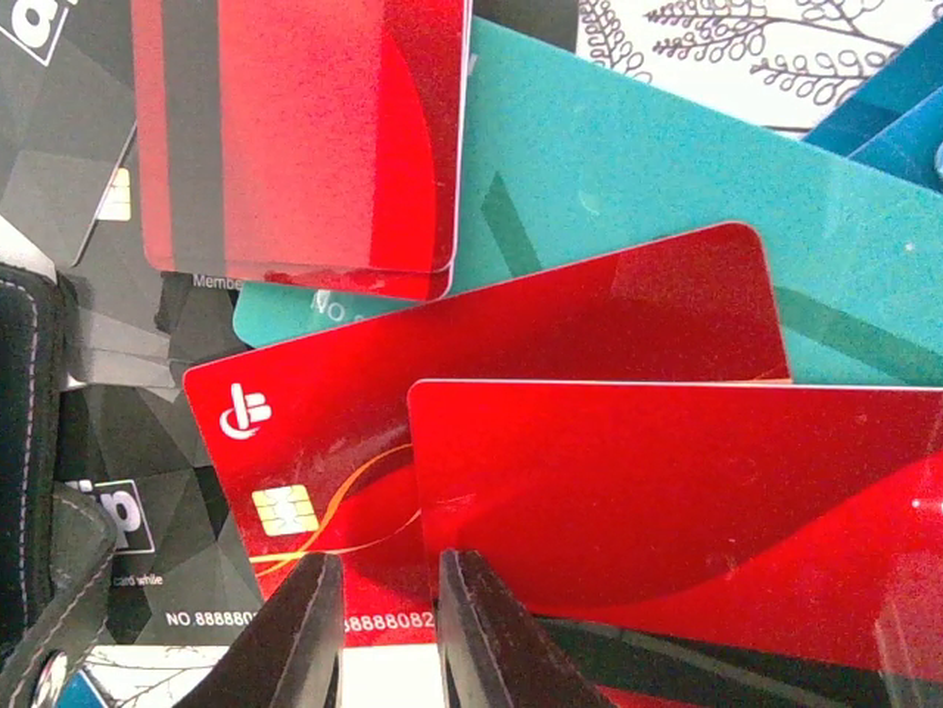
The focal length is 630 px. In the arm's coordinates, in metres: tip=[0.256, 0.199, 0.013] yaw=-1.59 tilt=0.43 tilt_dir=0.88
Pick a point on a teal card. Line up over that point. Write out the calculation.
Teal card: pixel (607, 165)
Going straight down, the gripper lands at: (408, 573)
Offset right in the picture ≈ 0.027 m
Offset up in the picture ≈ 0.060 m
Picture right, in the arm's axes = (cos(yaw), sin(yaw)) = (cos(-1.59), sin(-1.59)) = (-0.019, -1.000)
Picture up, in the arm's axes = (-sin(yaw), cos(yaw)) = (1.000, -0.019)
Move = offset right × picture right + offset up × picture up = 0.027 × (-0.019, -1.000) + 0.060 × (1.000, -0.019) = (0.059, -0.028) m
Goal = tip + move = (0.256, 0.199) + (0.059, -0.028) = (0.315, 0.171) m
Distance to move = √(0.059² + (-0.028)²) = 0.065 m
Lined up to begin with (within 0.02 m)? 0.065 ≥ 0.02, so no
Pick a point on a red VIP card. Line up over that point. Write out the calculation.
Red VIP card: pixel (772, 519)
Going straight down, the gripper lands at: (408, 573)
Offset right in the picture ≈ 0.048 m
Offset up in the picture ≈ 0.017 m
Picture right, in the arm's axes = (cos(yaw), sin(yaw)) = (cos(-1.59), sin(-1.59)) = (-0.019, -1.000)
Picture up, in the arm's axes = (-sin(yaw), cos(yaw)) = (1.000, -0.019)
Move = offset right × picture right + offset up × picture up = 0.048 × (-0.019, -1.000) + 0.017 × (1.000, -0.019) = (0.016, -0.048) m
Goal = tip + move = (0.256, 0.199) + (0.016, -0.048) = (0.272, 0.151) m
Distance to move = √(0.016² + (-0.048)²) = 0.051 m
Lined up to begin with (within 0.02 m)? 0.051 ≥ 0.02, so no
